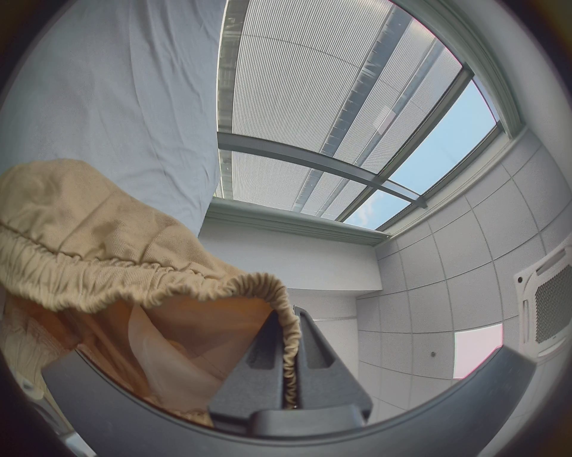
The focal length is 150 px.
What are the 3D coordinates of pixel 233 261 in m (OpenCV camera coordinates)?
(-0.669, 0.425, 1.895)

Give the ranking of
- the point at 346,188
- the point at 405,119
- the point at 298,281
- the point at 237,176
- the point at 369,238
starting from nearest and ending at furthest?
1. the point at 405,119
2. the point at 237,176
3. the point at 346,188
4. the point at 298,281
5. the point at 369,238

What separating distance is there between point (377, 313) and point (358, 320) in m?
0.48

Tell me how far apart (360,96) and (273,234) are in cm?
184.6

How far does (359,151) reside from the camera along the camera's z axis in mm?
1294

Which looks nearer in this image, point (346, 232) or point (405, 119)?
point (405, 119)

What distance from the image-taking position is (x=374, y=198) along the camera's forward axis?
1.83 meters

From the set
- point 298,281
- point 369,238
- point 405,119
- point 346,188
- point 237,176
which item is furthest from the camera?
point 369,238

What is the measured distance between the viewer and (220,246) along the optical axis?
6.291 feet

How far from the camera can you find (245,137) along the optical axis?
1.21m

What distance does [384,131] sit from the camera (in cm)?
106.4

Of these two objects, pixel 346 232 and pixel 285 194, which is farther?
pixel 346 232

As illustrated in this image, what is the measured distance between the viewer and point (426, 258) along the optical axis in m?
1.61

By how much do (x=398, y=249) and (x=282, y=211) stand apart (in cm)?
191.2

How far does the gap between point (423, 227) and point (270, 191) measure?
2158 millimetres

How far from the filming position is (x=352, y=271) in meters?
2.27

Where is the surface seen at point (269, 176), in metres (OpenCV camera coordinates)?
(-0.168, -0.532, 1.514)

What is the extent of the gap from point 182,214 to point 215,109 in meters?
0.75

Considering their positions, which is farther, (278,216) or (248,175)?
(278,216)

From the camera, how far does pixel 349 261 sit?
2.33 m

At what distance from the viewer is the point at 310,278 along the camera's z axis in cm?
205.8

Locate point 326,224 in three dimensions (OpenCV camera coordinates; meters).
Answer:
(0.542, -0.053, 2.011)

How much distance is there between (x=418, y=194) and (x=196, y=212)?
8.534ft
